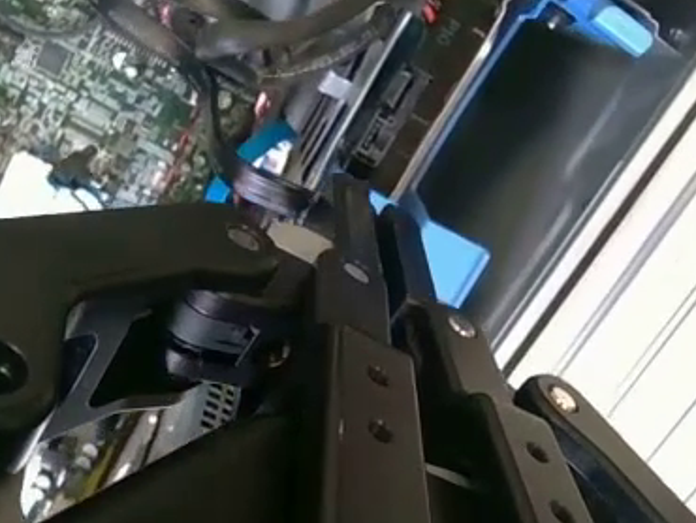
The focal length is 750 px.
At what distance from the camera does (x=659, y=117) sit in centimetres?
19.4

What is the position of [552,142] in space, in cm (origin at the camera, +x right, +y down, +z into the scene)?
(6.9, -4.0, 25.3)

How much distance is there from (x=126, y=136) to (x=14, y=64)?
0.185ft

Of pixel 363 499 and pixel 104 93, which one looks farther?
pixel 104 93

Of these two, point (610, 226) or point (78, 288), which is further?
point (610, 226)

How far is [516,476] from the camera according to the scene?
8.8 cm

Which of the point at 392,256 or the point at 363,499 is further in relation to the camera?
the point at 392,256

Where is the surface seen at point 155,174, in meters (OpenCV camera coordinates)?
(-0.088, -0.040, 0.339)

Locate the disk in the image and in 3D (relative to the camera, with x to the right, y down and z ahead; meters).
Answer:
[386,115], at (0.010, -0.040, 0.203)

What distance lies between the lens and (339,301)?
0.375ft

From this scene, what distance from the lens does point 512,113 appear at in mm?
291

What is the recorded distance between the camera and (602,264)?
380 mm

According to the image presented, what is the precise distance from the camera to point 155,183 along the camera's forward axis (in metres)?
0.340

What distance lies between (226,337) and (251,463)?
2.9 centimetres

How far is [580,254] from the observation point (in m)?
0.203

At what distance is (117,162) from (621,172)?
0.741 ft

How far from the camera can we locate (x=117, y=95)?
32.7 cm
